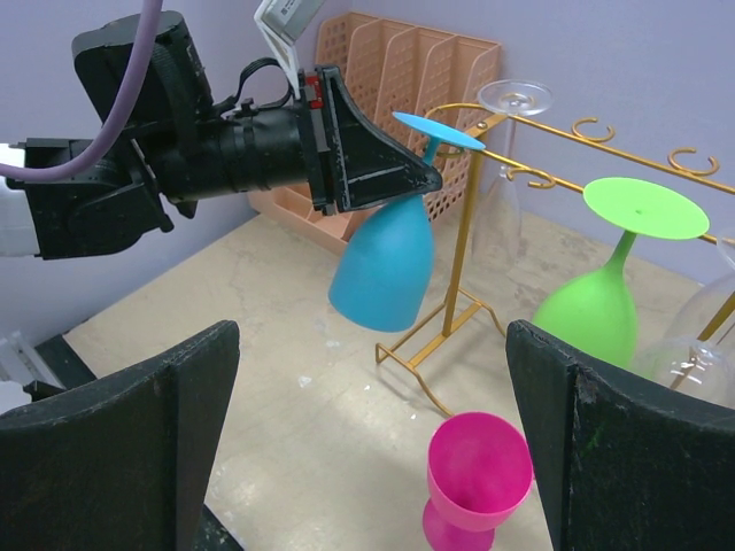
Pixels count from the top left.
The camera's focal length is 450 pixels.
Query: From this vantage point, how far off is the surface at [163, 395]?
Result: 10 cm
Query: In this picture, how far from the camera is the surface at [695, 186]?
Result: 64 cm
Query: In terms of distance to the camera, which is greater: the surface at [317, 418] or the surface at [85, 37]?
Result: the surface at [317, 418]
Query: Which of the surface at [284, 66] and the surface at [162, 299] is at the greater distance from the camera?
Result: the surface at [162, 299]
